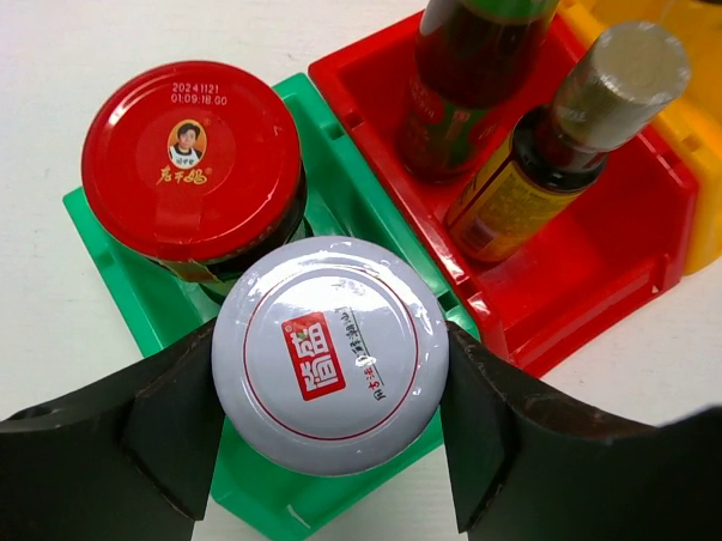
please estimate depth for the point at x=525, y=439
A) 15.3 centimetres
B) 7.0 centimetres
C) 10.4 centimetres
B
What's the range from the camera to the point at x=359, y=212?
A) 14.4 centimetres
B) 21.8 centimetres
B
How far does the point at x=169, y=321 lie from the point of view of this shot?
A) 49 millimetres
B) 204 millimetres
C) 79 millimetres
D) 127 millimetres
B
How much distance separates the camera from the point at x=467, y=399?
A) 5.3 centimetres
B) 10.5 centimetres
B
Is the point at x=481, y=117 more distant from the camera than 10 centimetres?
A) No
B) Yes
B
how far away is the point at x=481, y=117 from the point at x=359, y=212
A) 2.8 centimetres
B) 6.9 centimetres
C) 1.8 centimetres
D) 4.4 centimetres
B
